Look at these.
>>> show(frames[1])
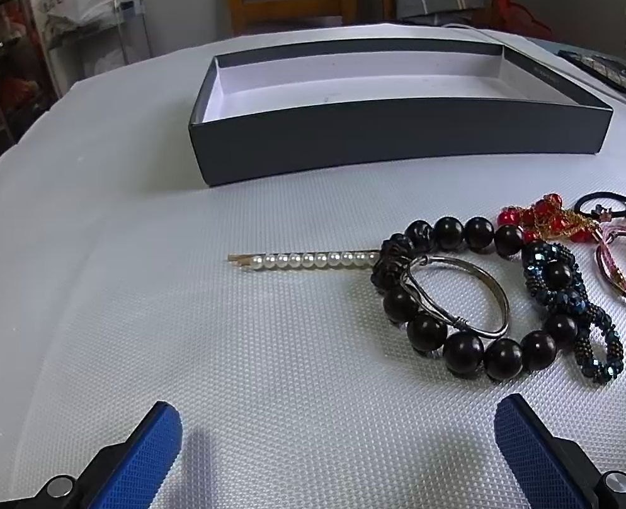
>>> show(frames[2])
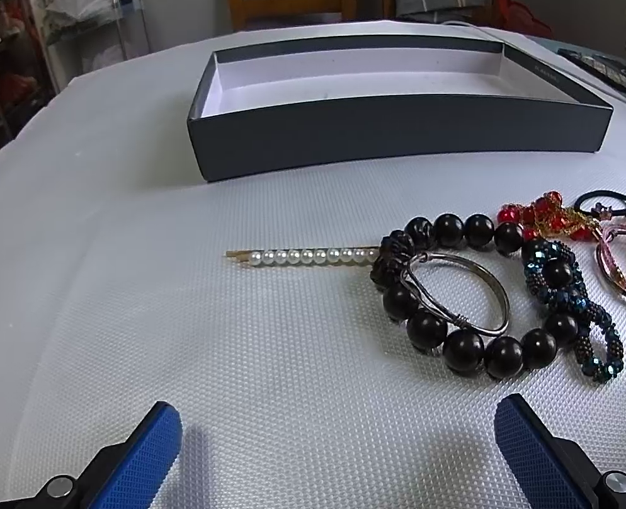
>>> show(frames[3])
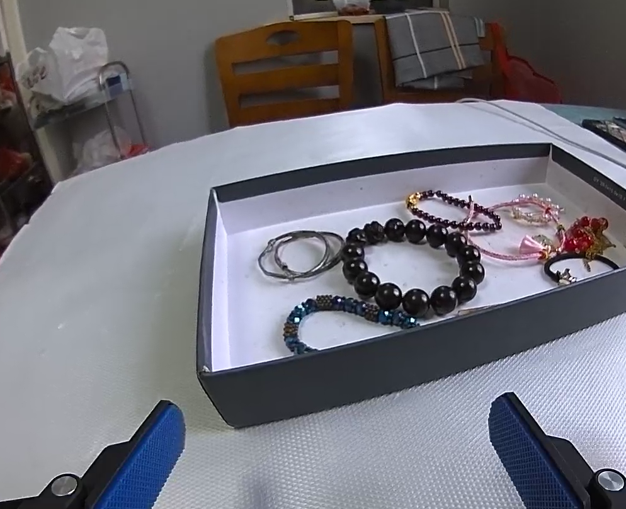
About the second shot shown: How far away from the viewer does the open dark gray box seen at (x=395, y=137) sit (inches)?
Around 9 inches.
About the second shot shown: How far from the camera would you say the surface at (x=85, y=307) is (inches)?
Around 6 inches.
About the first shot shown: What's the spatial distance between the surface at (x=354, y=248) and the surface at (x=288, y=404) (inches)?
Around 3 inches.
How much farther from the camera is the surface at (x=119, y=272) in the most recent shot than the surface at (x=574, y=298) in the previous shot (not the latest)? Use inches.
6 inches.
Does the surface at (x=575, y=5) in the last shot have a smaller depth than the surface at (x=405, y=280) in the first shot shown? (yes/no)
No.
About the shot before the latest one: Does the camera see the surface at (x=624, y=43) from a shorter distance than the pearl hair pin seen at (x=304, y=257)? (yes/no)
No.
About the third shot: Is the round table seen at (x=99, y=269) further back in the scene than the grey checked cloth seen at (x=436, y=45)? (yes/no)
No.
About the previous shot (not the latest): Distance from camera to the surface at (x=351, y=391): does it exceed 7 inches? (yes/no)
No.
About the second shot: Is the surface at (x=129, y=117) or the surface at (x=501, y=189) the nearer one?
The surface at (x=501, y=189).
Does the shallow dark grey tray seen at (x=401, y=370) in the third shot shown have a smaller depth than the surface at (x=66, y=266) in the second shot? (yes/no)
Yes.
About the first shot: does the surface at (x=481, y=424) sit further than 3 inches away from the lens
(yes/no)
Yes.
